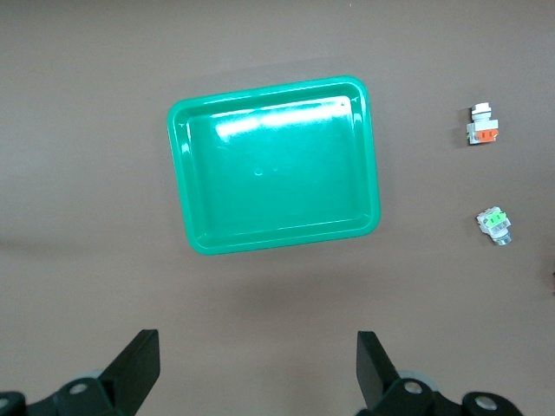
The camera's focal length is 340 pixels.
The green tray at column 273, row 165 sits 44.2 centimeters from the gripper's fingertips.
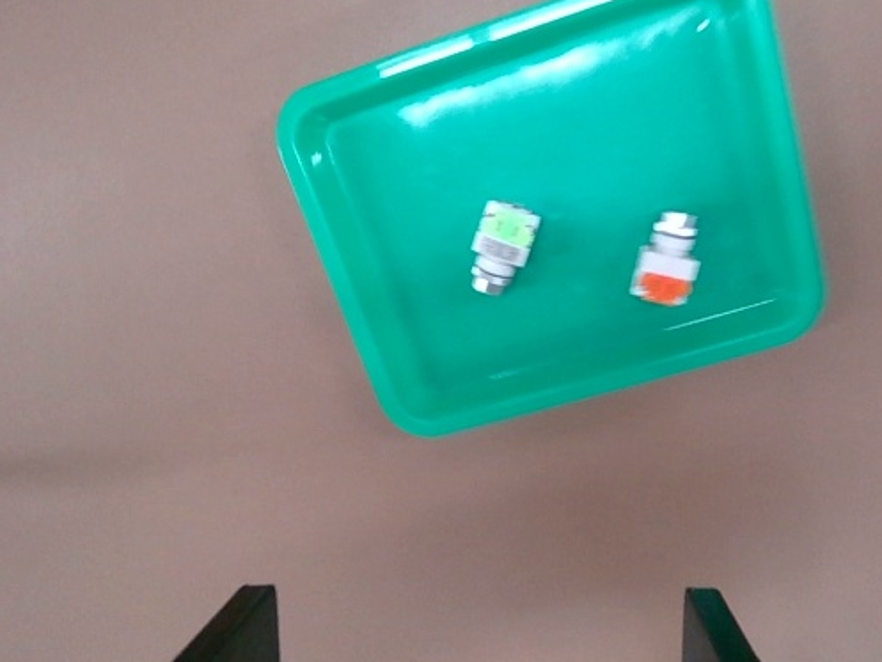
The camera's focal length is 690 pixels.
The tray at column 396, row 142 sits 38.9 centimeters from the gripper's fingertips.
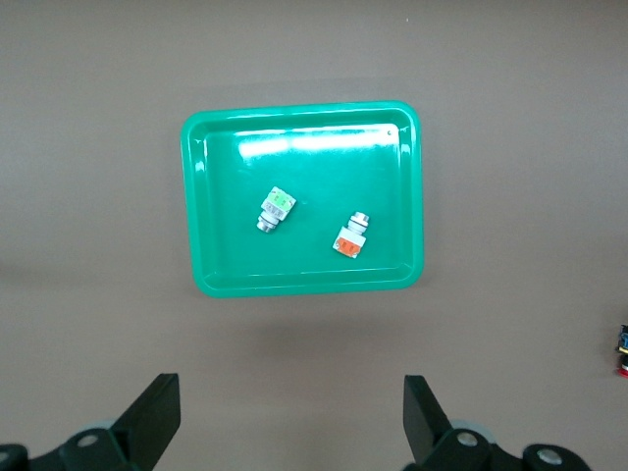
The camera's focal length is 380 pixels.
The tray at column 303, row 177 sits 42.1 centimeters from the gripper's fingertips.
